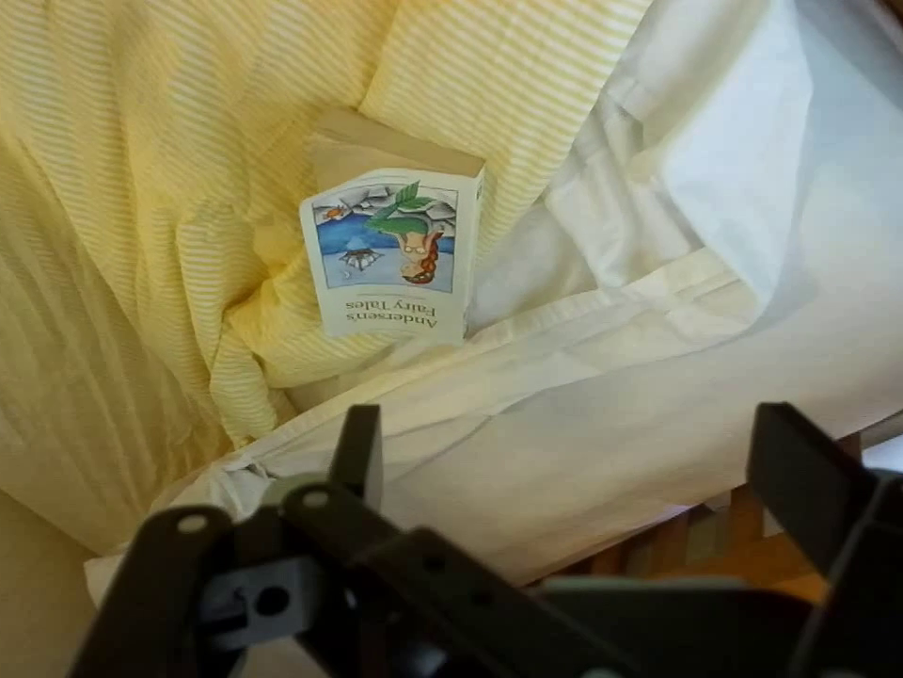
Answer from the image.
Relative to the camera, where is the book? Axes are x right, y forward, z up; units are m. -0.039, 0.510, 0.092
